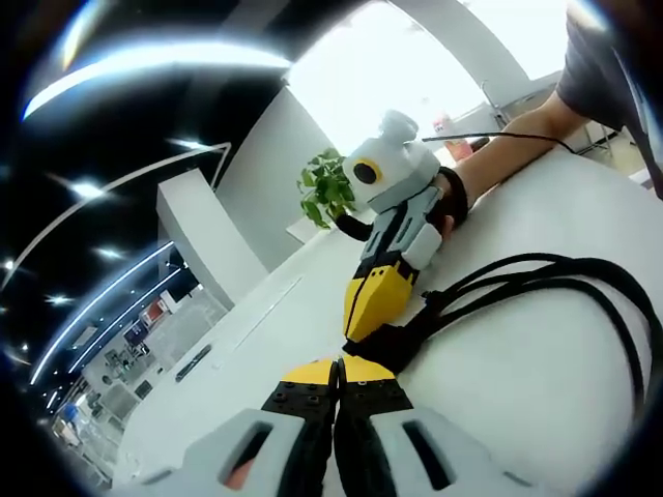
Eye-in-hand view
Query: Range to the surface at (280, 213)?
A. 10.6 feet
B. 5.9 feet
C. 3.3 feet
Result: A. 10.6 feet
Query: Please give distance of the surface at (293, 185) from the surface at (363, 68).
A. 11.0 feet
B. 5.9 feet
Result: B. 5.9 feet
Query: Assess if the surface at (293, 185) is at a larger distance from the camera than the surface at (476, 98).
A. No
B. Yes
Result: B. Yes
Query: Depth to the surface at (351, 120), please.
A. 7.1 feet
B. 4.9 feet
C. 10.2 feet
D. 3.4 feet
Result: A. 7.1 feet
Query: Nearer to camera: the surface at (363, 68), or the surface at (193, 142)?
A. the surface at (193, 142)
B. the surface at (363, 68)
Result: B. the surface at (363, 68)
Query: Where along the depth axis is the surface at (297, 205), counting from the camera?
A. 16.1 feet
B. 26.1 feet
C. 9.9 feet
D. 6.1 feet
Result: C. 9.9 feet
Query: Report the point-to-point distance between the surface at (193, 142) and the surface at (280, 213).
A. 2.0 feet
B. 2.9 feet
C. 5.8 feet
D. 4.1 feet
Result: C. 5.8 feet
